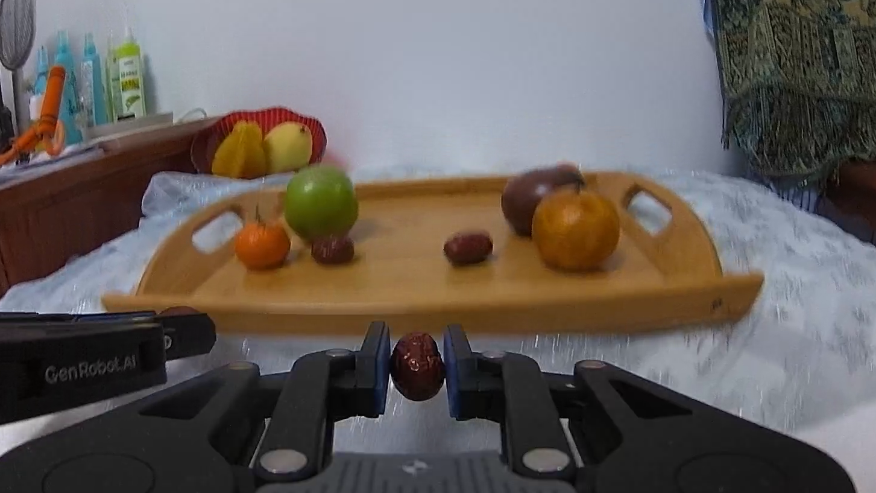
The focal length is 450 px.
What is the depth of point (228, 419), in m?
0.068
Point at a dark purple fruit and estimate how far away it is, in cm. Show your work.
Pixel: (521, 197)
Edge pixels: (506, 220), (567, 164)
Size in pixels = sqrt((567 - 506)**2 + (220 - 164)**2) = 83 px
Actual size ~ 6.1 cm
Distance = focal length * actual size / size in pixels = 450 * 6.1 / 83 = 33.1 cm
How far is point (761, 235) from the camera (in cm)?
30.0
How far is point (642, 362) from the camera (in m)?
0.186
